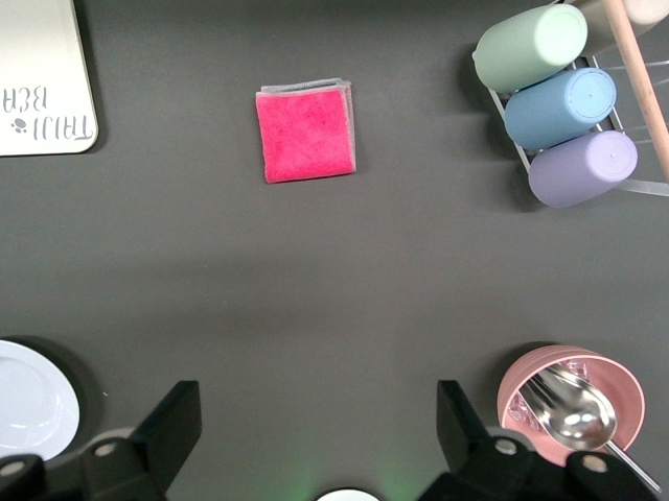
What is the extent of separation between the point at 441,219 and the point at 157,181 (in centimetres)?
40.3

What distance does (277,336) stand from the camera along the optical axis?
0.623m

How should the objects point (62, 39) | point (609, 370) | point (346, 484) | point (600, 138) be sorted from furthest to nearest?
point (346, 484), point (609, 370), point (62, 39), point (600, 138)

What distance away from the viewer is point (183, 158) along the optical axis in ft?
1.814

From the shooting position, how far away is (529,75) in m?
0.419

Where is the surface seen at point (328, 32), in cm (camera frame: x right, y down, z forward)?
(-1.1, -28.0, 51.3)

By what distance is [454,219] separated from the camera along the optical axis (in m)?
0.576

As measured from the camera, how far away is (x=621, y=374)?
54.3cm

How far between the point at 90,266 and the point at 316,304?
13.31 inches

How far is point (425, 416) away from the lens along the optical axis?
0.661 meters

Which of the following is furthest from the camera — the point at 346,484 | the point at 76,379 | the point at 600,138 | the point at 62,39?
the point at 346,484

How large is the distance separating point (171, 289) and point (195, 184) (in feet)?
0.538

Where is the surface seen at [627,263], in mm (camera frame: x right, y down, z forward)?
(430, 17, 593)

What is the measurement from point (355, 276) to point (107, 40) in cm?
45.4

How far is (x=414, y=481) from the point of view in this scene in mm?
695

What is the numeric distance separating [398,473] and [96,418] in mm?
513

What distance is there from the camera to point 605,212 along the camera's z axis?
574 mm

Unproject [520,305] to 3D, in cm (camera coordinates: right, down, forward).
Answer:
(27.6, 8.1, 61.0)

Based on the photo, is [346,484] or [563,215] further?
[346,484]

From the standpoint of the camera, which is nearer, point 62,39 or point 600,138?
point 600,138

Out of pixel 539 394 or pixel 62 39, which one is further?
pixel 539 394

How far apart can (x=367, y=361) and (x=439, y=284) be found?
0.544 ft

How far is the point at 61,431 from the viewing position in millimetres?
631
